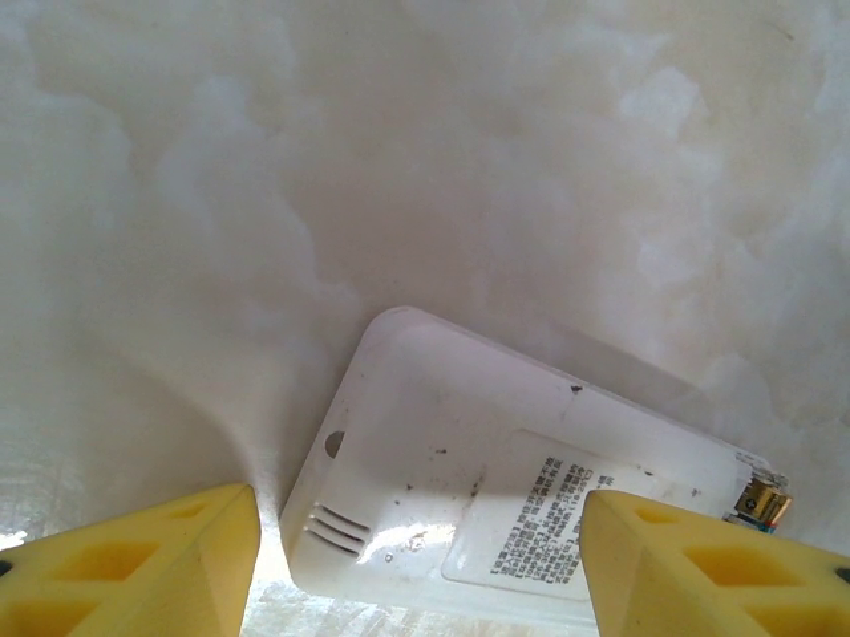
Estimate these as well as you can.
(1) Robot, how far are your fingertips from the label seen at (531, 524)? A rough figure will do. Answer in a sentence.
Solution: That's about 1 in.
